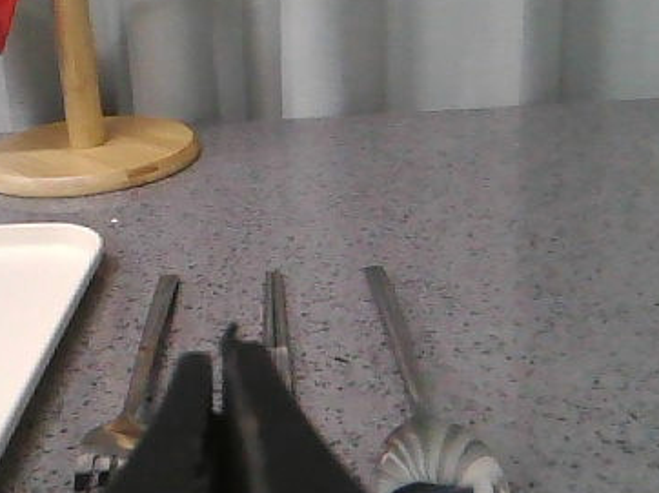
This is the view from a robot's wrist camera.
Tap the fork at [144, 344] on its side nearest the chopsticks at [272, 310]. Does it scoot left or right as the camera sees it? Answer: Left.
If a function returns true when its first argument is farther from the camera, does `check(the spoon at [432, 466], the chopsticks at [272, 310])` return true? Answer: No.
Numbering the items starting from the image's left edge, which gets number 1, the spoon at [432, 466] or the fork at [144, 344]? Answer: The fork.
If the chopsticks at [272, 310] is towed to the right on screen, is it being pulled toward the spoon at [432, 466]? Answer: Yes.
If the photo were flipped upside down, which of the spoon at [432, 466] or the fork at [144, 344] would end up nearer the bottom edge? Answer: The fork.
